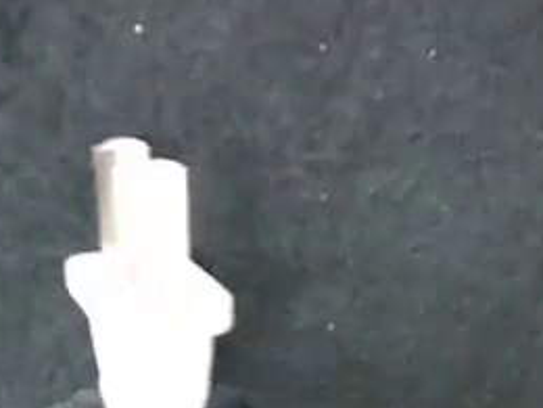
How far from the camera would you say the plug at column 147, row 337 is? 11.1 cm
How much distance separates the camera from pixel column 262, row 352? 12.6 cm
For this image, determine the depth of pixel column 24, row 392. 12.3 cm
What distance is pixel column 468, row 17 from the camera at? 12.1 cm
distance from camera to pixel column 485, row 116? 12.4 cm
